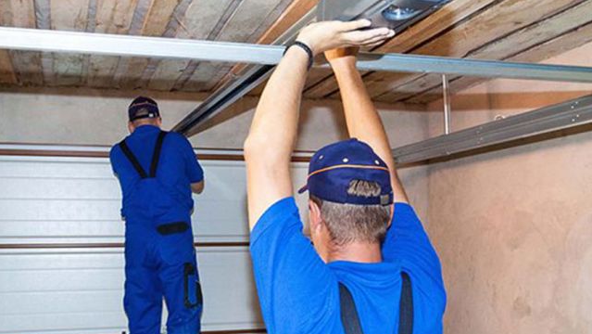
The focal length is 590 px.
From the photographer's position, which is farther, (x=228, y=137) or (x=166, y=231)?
(x=228, y=137)

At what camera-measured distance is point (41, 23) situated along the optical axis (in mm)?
2971

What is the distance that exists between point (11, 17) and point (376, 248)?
2348 millimetres

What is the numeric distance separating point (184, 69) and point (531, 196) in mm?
2402

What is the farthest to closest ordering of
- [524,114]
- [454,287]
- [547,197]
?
[454,287]
[547,197]
[524,114]

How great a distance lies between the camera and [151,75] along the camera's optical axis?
4.04m

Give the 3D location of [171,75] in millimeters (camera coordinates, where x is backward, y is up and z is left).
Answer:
(-4045, 621, 867)

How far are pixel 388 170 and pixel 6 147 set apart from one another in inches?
128

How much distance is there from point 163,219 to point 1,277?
1447 millimetres

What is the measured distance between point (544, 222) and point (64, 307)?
3.23 meters

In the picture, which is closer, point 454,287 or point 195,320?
point 195,320

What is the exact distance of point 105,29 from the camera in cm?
308

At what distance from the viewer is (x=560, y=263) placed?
376cm

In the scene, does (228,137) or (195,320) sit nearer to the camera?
(195,320)

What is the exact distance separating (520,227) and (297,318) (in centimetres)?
316

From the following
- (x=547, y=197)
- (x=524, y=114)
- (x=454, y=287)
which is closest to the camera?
(x=524, y=114)

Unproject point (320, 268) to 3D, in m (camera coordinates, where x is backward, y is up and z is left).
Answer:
(-1.30, -0.22, -0.05)

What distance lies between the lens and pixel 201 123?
152 inches

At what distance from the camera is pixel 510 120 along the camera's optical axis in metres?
3.24

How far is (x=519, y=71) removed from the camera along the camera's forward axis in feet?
7.85

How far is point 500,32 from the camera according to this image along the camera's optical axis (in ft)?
11.1

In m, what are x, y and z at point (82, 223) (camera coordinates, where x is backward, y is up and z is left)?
(-4.05, -0.40, 1.53)

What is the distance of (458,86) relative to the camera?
15.1 feet
